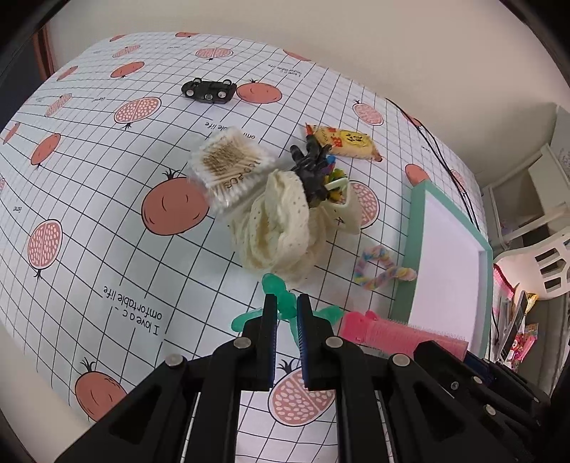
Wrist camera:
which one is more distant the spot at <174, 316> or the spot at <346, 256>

spot at <346, 256>

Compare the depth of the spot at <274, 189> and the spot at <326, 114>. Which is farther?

spot at <326, 114>

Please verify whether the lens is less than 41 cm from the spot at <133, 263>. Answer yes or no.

Yes

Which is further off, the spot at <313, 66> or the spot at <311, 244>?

spot at <313, 66>

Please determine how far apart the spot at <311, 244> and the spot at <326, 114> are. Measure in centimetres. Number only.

23.7

